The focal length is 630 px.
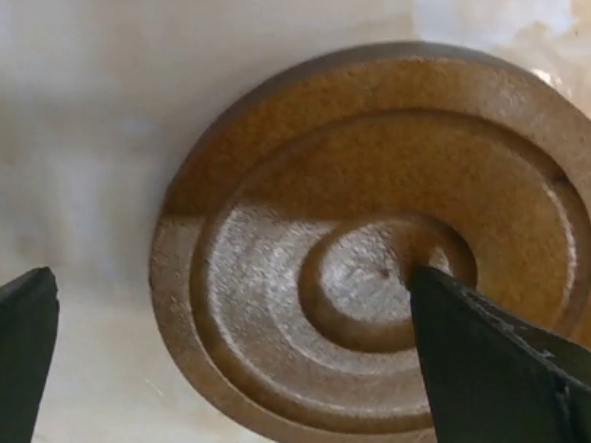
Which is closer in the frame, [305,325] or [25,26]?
[25,26]

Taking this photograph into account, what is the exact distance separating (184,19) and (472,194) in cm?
7.0

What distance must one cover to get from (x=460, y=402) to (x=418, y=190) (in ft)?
0.143

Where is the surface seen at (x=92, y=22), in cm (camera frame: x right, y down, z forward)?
(-4.1, -4.0, 12.2)

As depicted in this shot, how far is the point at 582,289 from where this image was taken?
0.489 feet

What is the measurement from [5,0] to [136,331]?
86 millimetres

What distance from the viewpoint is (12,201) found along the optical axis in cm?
14.2

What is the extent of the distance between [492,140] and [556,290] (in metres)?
0.043

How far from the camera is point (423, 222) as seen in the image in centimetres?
14.2

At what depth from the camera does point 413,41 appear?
0.126 m

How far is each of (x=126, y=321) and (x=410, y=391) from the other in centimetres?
7.5

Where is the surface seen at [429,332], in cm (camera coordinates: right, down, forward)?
(2.9, 2.4, 13.9)

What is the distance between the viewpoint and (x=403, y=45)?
0.411 feet

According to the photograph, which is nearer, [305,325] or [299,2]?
[299,2]

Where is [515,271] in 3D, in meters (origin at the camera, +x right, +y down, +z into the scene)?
(0.049, 0.011, 0.146)

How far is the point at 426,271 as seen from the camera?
14.4 centimetres

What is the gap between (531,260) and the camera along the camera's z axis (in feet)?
0.476

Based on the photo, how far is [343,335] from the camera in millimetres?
156

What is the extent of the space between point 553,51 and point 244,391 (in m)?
0.106

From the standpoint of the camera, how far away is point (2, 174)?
13.8cm

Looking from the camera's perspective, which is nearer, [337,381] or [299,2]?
[299,2]
